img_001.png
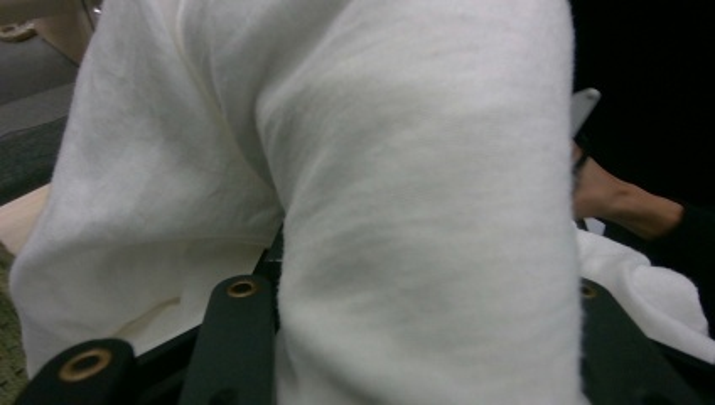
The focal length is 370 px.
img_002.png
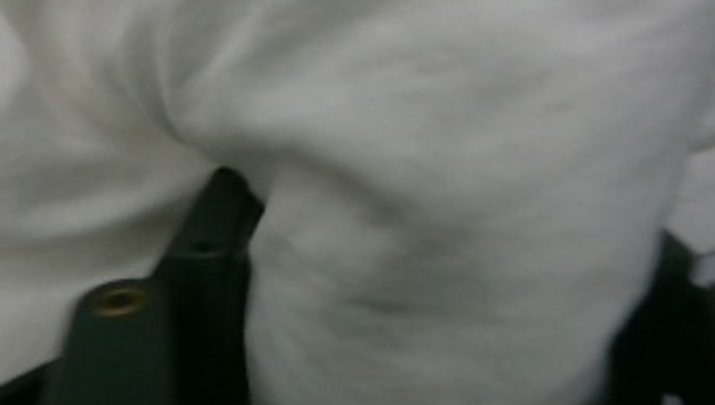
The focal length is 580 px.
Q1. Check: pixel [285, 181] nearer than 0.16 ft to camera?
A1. no

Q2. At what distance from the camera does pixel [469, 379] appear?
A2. about 0.2 ft

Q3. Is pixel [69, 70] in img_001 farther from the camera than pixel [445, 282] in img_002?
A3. yes

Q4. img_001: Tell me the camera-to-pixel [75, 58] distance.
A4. about 5.6 ft

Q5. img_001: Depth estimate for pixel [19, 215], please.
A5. about 1.3 ft

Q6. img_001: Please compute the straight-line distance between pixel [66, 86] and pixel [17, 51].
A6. about 1.2 ft

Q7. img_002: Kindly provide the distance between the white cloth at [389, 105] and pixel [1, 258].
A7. about 0.3 ft

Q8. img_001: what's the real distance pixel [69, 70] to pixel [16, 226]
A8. about 5.6 ft

